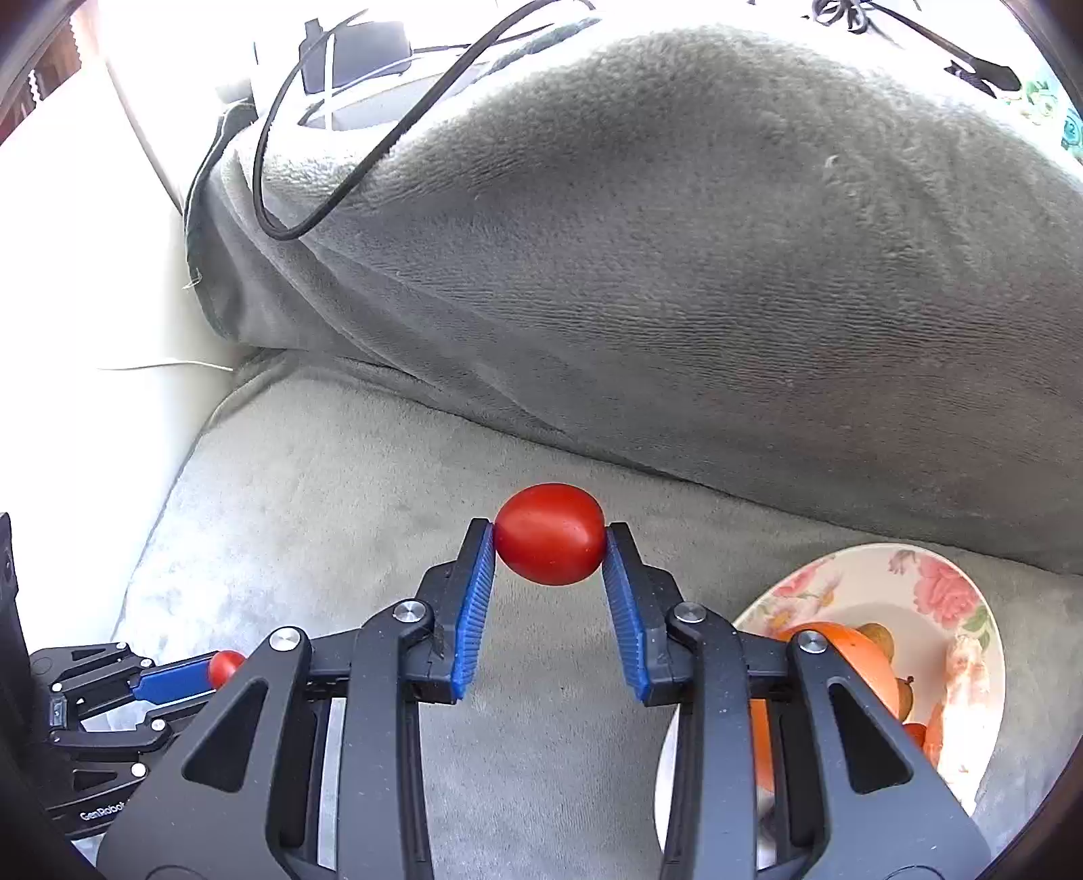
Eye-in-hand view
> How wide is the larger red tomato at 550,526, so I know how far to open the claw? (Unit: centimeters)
Probably around 3.1 cm.
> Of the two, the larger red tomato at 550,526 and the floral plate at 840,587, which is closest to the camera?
The larger red tomato, I think.
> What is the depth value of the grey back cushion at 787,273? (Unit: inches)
3.1 in from the camera.
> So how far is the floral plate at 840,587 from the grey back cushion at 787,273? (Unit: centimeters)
Around 13.6 cm.
